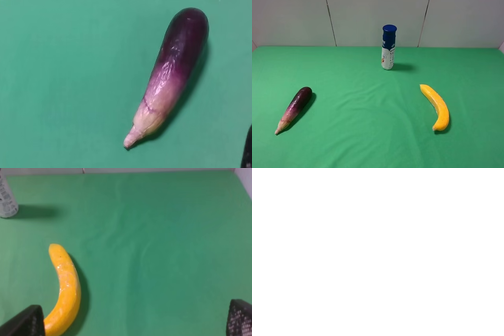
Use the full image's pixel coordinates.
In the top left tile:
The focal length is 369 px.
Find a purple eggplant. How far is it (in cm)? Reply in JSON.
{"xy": [171, 72], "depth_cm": 35.7}
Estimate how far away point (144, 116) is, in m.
0.346
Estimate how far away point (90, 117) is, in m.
0.364
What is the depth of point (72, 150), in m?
0.347
